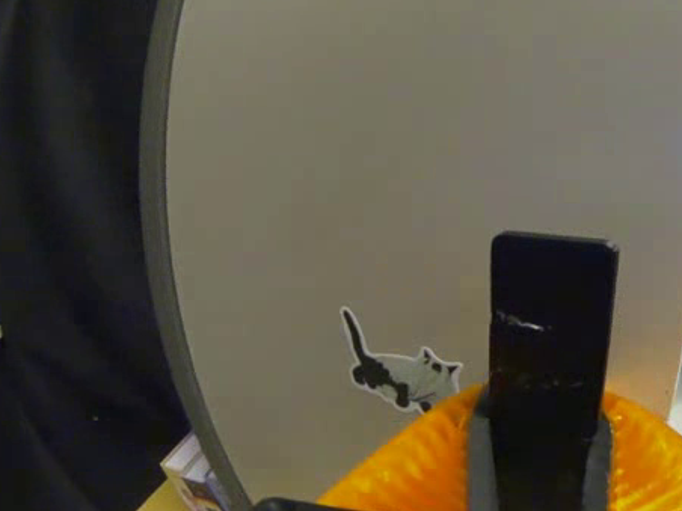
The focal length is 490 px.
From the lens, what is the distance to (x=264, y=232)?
17.3cm

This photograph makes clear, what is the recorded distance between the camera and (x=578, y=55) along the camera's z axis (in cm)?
12.0

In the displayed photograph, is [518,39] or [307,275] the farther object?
[307,275]

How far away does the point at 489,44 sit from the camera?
0.428 feet

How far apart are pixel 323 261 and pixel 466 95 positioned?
3.06 inches

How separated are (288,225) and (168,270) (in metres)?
0.068

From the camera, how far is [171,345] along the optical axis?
21.4 cm

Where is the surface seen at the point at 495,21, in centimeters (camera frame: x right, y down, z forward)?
(4.3, -8.1, 12.8)

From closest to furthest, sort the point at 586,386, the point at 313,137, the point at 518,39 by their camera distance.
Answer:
the point at 586,386
the point at 518,39
the point at 313,137

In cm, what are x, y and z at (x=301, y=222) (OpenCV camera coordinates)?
(-1.4, -1.2, 16.8)

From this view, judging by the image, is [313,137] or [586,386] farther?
[313,137]

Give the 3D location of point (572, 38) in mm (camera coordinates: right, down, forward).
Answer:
(65, -73, 119)

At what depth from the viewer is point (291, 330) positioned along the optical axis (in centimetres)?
18.0

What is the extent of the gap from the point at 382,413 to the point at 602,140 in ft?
0.439

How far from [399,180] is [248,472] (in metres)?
0.180

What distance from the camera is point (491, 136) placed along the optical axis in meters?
0.137

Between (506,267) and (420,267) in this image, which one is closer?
(506,267)

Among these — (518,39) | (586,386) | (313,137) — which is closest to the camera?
(586,386)

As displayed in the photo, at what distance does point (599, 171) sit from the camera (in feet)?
0.410

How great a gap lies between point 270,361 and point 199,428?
0.253 feet

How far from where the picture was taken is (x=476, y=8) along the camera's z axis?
130 millimetres

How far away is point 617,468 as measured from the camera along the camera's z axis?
0.084 metres

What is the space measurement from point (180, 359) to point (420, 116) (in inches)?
6.28
